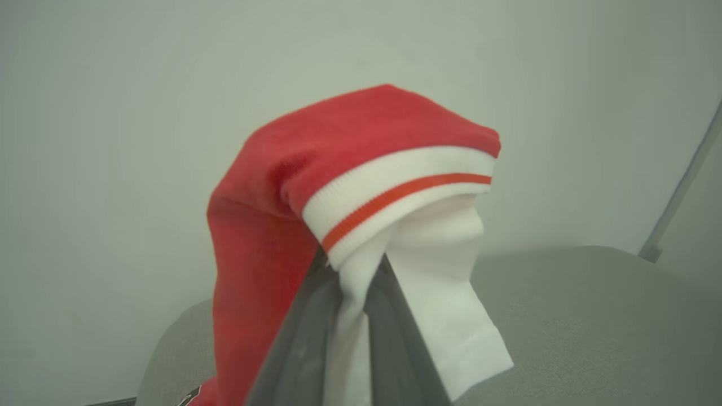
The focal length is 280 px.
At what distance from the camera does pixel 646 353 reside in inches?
13.32

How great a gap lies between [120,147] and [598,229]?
0.994 meters

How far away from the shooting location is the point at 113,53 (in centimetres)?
30.1

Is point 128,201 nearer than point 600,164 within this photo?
Yes

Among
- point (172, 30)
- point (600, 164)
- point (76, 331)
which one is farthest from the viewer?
point (600, 164)

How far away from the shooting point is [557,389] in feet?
0.947

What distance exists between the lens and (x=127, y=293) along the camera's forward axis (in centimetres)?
43.8

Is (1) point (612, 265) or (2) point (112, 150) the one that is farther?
(1) point (612, 265)

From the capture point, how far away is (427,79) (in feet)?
1.352

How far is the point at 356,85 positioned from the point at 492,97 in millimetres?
232

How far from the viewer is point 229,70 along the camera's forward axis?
343 mm

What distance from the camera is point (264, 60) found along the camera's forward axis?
0.348m

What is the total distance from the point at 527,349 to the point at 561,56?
468 mm

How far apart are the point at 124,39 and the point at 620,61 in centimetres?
77.4

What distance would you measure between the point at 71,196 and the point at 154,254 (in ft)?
0.418

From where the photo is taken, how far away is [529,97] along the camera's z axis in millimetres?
465

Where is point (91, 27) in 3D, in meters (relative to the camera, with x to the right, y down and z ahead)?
(-0.297, -0.214, 0.284)

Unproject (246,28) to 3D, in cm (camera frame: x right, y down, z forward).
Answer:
(-13.8, -23.5, 32.8)

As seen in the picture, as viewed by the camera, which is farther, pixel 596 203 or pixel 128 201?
pixel 596 203

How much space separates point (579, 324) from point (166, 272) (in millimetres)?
641

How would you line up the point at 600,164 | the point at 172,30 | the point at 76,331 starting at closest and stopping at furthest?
the point at 172,30 < the point at 76,331 < the point at 600,164

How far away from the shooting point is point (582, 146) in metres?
0.549

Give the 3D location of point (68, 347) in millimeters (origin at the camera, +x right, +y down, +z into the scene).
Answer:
(-508, 220, 449)
